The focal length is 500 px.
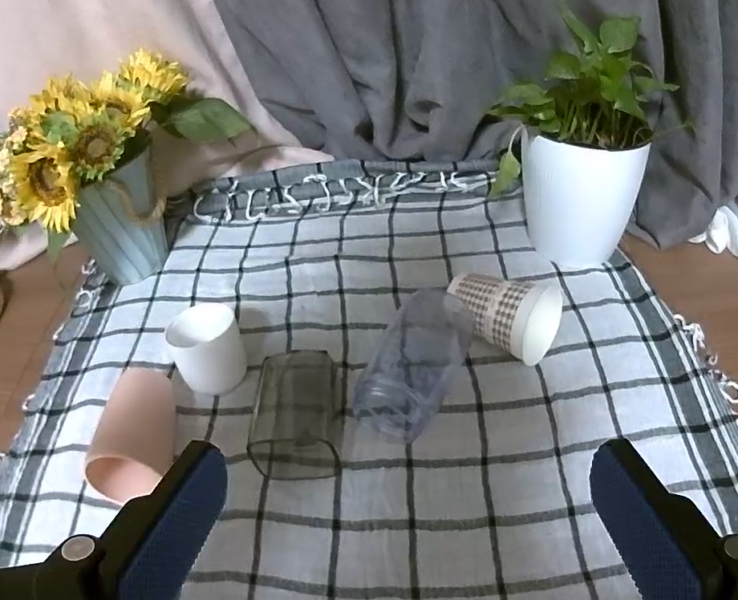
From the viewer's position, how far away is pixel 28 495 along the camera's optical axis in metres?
0.365

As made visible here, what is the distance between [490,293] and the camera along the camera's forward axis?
0.419 m

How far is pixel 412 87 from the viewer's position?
55.5 cm

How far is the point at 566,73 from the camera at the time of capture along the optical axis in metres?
0.377

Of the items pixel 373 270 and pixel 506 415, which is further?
pixel 373 270

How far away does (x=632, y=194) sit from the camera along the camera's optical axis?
1.476ft

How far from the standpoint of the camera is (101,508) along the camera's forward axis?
356 mm

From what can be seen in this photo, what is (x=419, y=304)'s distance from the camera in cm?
47.5

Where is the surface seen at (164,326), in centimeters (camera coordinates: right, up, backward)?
(-23.0, -2.8, -52.1)

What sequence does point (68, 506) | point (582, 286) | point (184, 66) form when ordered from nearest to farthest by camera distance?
point (68, 506), point (582, 286), point (184, 66)

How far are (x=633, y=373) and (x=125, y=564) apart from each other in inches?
17.04

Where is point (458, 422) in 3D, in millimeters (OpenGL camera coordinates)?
(72, -100, -390)

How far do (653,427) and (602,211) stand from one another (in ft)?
0.733

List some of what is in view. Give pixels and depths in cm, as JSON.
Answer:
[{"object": "checked cloth", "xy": [400, 560], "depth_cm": 30.8}]

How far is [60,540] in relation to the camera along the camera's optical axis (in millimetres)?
331

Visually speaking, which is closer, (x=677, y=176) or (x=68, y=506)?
(x=68, y=506)

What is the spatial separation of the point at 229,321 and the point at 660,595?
1.301ft

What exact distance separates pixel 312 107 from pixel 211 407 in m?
0.391
